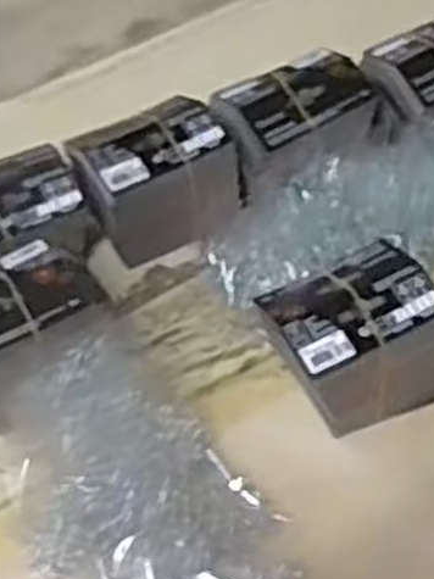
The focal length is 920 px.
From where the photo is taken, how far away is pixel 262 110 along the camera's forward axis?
68.0cm

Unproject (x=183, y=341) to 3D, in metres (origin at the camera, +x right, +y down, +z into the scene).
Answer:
(-0.023, 0.037, 0.643)

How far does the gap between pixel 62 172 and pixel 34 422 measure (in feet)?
0.615

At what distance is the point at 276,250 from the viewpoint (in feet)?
2.072

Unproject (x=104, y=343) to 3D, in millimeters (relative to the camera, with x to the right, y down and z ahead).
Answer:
(-69, 34, 575)

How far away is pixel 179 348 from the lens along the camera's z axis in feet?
2.096

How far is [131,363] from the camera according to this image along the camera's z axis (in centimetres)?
56.7

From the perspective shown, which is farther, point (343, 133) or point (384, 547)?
point (343, 133)

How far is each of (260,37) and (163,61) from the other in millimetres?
90

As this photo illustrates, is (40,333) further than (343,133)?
No

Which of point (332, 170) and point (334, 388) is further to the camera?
point (332, 170)

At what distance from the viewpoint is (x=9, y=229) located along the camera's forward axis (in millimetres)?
637

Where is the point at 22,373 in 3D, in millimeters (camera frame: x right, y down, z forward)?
(-117, 52, 568)

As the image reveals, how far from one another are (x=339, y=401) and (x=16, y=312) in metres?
0.203

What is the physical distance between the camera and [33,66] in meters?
0.886

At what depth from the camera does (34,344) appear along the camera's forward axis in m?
0.572

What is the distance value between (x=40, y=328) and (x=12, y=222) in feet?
0.320

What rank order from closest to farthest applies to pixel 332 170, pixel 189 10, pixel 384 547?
1. pixel 384 547
2. pixel 332 170
3. pixel 189 10

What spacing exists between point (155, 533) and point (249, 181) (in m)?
0.281

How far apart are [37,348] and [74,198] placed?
0.125 m

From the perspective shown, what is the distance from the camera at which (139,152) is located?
2.159 ft

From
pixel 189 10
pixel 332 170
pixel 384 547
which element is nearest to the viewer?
pixel 384 547

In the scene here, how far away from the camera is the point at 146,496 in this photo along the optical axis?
523 millimetres
